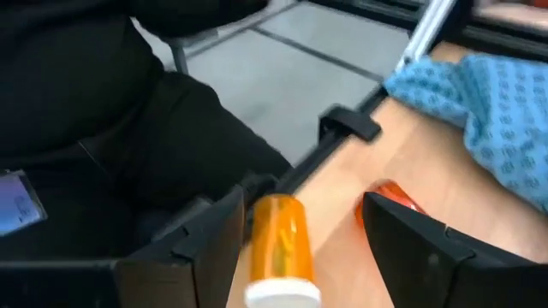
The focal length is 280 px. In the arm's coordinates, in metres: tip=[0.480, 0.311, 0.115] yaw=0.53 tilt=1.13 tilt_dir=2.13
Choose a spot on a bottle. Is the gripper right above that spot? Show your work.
Bottle: at (280, 287)
Going straight down, the gripper lands at: (300, 268)
Error right in the image ~ -0.012 m
Error up in the image ~ -0.012 m
Image right, in the arm's axes = (cos(yaw), sin(yaw)) = (cos(0.53), sin(0.53)) = (0.863, 0.506)
Image up, in the arm's axes = (-sin(yaw), cos(yaw)) = (-0.506, 0.863)
Move = error right * image right + error up * image up = -0.012 * (0.863, 0.506) + (-0.012) * (-0.506, 0.863) = (-0.004, -0.016) m
New position = tip + move = (0.480, 0.311) + (-0.004, -0.016) = (0.476, 0.295) m
Distance to move = sqrt((-0.004)**2 + (-0.016)**2) = 0.016 m
Lined up (within 0.02 m)? 0.016 < 0.02, so yes
